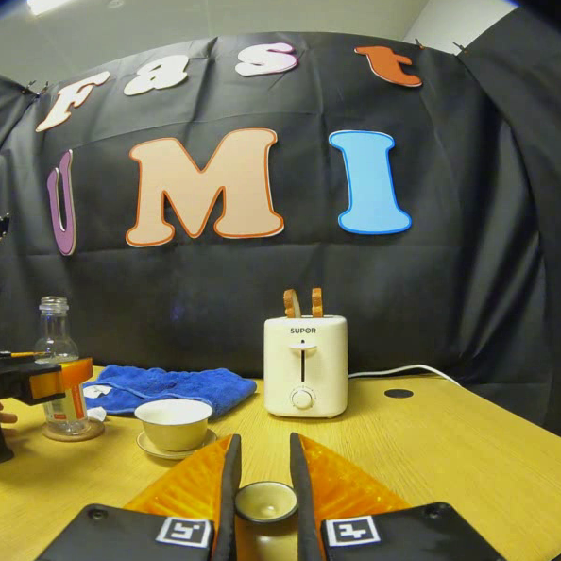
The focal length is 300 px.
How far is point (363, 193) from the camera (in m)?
0.606
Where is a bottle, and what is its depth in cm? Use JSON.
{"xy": [56, 348], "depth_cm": 30.5}
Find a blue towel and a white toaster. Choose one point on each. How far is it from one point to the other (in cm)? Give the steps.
Blue towel: pixel (140, 385), depth ≈ 50.4 cm
White toaster: pixel (303, 340), depth ≈ 42.0 cm
Difference across the image ≈ 31.1 cm
Depth difference = 50.4 − 42.0 = 8.4 cm
Total distance = √(difference across the image² + depth difference²) = √(31.1² + 8.4²) = 32.2 cm
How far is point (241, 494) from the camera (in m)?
0.104
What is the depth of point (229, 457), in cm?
11.6
